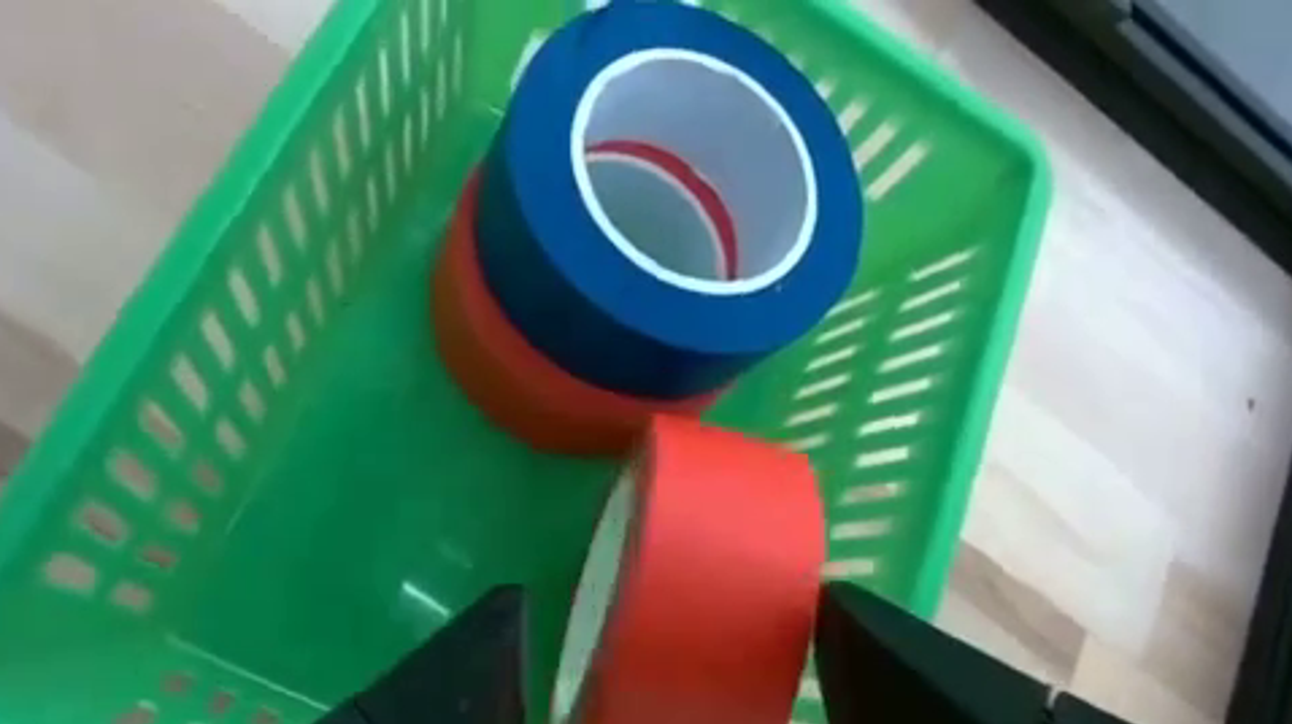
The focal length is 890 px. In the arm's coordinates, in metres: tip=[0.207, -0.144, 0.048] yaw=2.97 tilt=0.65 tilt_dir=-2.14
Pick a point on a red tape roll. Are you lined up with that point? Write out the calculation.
Red tape roll: pixel (693, 636)
Going straight down, the gripper lands at: (694, 632)
Offset right in the image ≈ -0.002 m
Offset up in the image ≈ -0.001 m
Image right, in the arm's axes = (cos(yaw), sin(yaw)) = (cos(2.97), sin(2.97)) = (-0.985, 0.171)
Image up, in the arm's axes = (-sin(yaw), cos(yaw)) = (-0.171, -0.985)
Move = offset right * image right + offset up * image up = -0.002 * (-0.985, 0.171) + (-0.001) * (-0.171, -0.985) = (0.002, 0.001) m
Goal = tip + move = (0.207, -0.144) + (0.002, 0.001) = (0.209, -0.143) m
Distance to move = sqrt(0.002^2 + 0.001^2) = 0.002 m
Lined up (within 0.02 m)? 0.002 < 0.02, so yes
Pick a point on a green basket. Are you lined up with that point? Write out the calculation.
Green basket: pixel (155, 584)
Going straight down, the gripper lands at: (694, 632)
Offset right in the image ≈ -0.070 m
Offset up in the image ≈ 0.008 m
Image right, in the arm's axes = (cos(yaw), sin(yaw)) = (cos(2.97), sin(2.97)) = (-0.985, 0.171)
Image up, in the arm's axes = (-sin(yaw), cos(yaw)) = (-0.171, -0.985)
Move = offset right * image right + offset up * image up = -0.070 * (-0.985, 0.171) + 0.008 * (-0.171, -0.985) = (0.068, -0.020) m
Goal = tip + move = (0.207, -0.144) + (0.068, -0.020) = (0.275, -0.164) m
Distance to move = sqrt(0.068^2 + (-0.020)^2) = 0.071 m
Lined up (within 0.02 m)? 0.071 >= 0.02, so no
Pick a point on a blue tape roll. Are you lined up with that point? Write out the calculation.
Blue tape roll: pixel (679, 187)
Going straight down, the gripper lands at: (694, 632)
Offset right in the image ≈ 0.008 m
Offset up in the image ≈ 0.076 m
Image right, in the arm's axes = (cos(yaw), sin(yaw)) = (cos(2.97), sin(2.97)) = (-0.985, 0.171)
Image up, in the arm's axes = (-sin(yaw), cos(yaw)) = (-0.171, -0.985)
Move = offset right * image right + offset up * image up = 0.008 * (-0.985, 0.171) + 0.076 * (-0.171, -0.985) = (-0.021, -0.073) m
Goal = tip + move = (0.207, -0.144) + (-0.021, -0.073) = (0.186, -0.217) m
Distance to move = sqrt((-0.021)^2 + (-0.073)^2) = 0.076 m
Lined up (within 0.02 m)? 0.076 >= 0.02, so no
